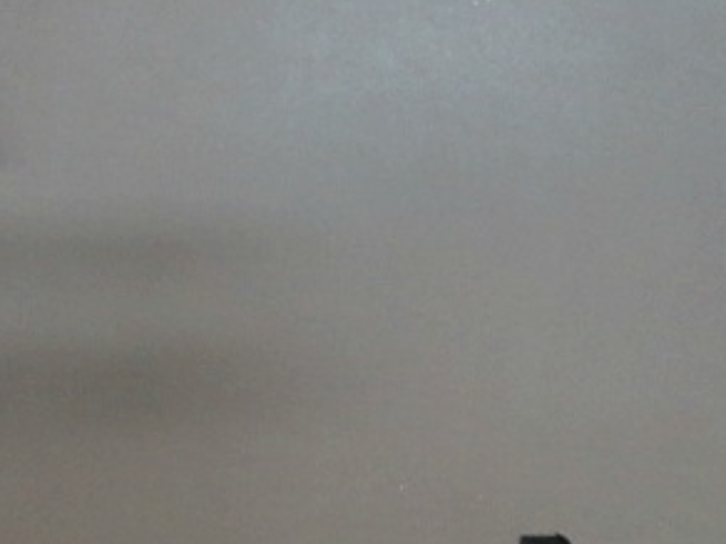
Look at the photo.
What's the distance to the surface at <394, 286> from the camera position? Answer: I'd estimate 600 mm.
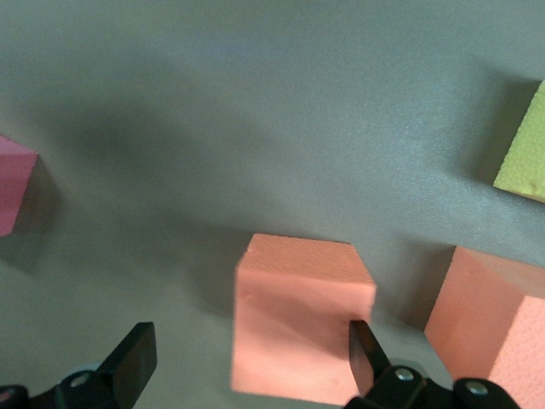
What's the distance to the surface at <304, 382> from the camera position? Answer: I'd estimate 145 mm.
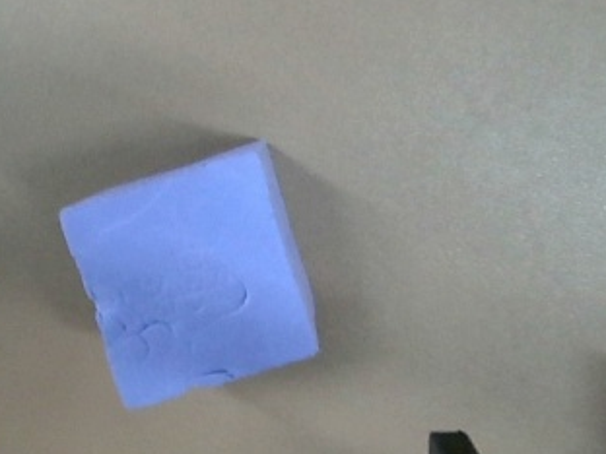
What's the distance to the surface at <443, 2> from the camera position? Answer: I'd estimate 255 mm.
